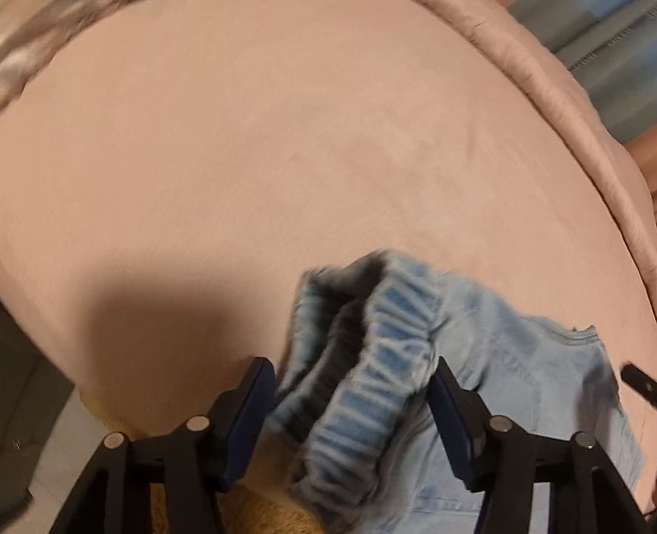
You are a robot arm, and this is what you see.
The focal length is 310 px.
As for the spot at 307,499 and the spot at 133,213, the farther away is the spot at 133,213.
Of the spot at 493,226 and the spot at 288,323, the camera is farther from the spot at 493,226.
The distance between the lens and the spot at 404,211 is nineteen centimetres.
The camera is separated from the spot at 420,318 by eleven centimetres.
Looking through the camera, the spot at 243,280 is about fourteen centimetres away.
Between the spot at 288,323 and the spot at 493,226, the distance is nineteen centimetres.
In the real scene, the spot at 133,213 and the spot at 307,499 are separated by fourteen centimetres, point to point.
